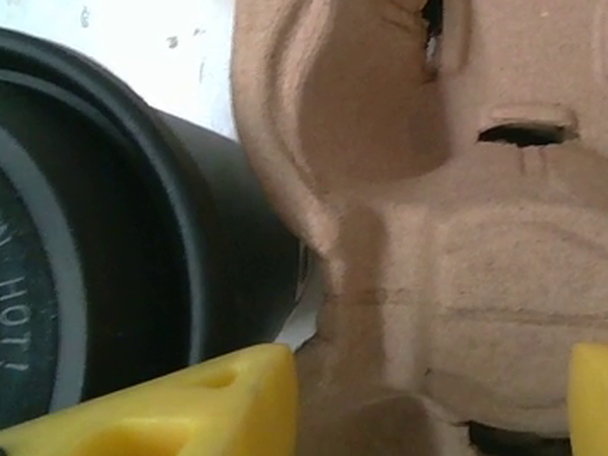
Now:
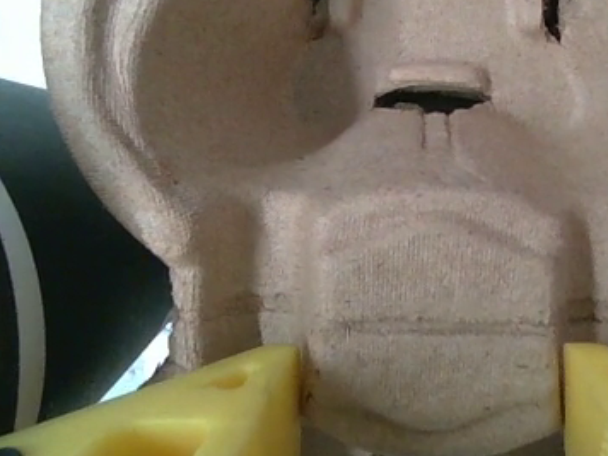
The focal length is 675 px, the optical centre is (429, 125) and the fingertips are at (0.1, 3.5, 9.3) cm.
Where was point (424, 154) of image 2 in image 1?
[524, 178]
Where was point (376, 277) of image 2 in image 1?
[486, 274]
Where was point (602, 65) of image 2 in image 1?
out of view
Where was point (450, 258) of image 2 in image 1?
[546, 261]
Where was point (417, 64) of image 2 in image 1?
[515, 104]
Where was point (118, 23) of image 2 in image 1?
[288, 65]
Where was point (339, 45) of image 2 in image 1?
[448, 87]
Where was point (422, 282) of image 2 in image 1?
[523, 279]
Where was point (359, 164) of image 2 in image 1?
[470, 184]
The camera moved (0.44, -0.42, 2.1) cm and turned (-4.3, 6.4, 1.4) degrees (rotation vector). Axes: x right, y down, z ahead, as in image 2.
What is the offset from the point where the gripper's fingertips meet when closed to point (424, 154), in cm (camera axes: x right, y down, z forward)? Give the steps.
Same point in image 1: (524, 178)
Lens distortion: small
Corrected for the turn = (524, 178) rotated by (4.3, -6.4, -1.4) degrees = (448, 126)
Parallax in y = 126 - 154 = -28 px
Pixels from centre = 126 - 125 = 1 px
Depth = (focal length * move down - pixels from centre * move ahead) / parallax = (675 * (-0.42) - 1 * 2.1) / (-28) = (-283.5 - 2.1) / (-28) = -285.6 / (-28) = 10.2 cm
Right of the camera = (x - centre x) * depth / focal length = (424 - 429) * 10.2 / 675 = -0.1 cm
Down from the camera = (y - centre y) * depth / focal length = (154 - 125) * 10.2 / 675 = 0.4 cm
From the fingertips = (right, down, depth) - fingertips = (-0.1, 0.4, 10.2) - (0.1, 3.5, 9.3) = (-0.2, -3.1, 0.9) cm
Between the fingers? no
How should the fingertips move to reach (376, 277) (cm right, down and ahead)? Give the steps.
Same point in image 1: (486, 274)
Lens distortion: small
Corrected for the turn = (486, 274) rotated by (4.3, -6.4, -1.4) degrees = (413, 221)
Parallax in y = 221 - 277 = -56 px
Pixels from centre = 221 - 125 = 96 px
Depth = (focal length * move down - pixels from centre * move ahead) / parallax = (675 * (-0.42) - 96 * 2.1) / (-56) = (-283.5 - 201.6) / (-56) = -485.1 / (-56) = 8.7 cm
Right of the camera = (x - centre x) * depth / focal length = (376 - 429) * 8.7 / 675 = -0.7 cm
Down from the camera = (y - centre y) * depth / focal length = (277 - 125) * 8.7 / 675 = 2.0 cm
From the fingertips = (right, down, depth) - fingertips = (-0.7, 2.0, 8.7) - (0.1, 3.5, 9.3) = (-0.8, -1.5, -0.6) cm
Between the fingers? maybe
